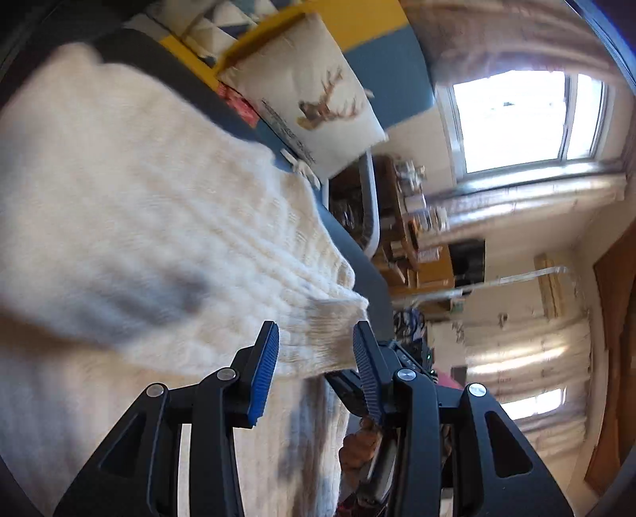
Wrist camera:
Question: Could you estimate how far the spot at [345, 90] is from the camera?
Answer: About 55.9 cm.

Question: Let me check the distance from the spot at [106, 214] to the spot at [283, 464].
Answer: That's roughly 26.5 cm.

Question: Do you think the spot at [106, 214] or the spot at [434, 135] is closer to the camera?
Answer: The spot at [106, 214], I think.

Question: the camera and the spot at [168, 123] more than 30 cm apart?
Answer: No.

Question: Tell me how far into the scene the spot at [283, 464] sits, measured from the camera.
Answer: I'd estimate 18.9 cm.

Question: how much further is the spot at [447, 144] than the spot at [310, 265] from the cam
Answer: Just about 82.0 cm.

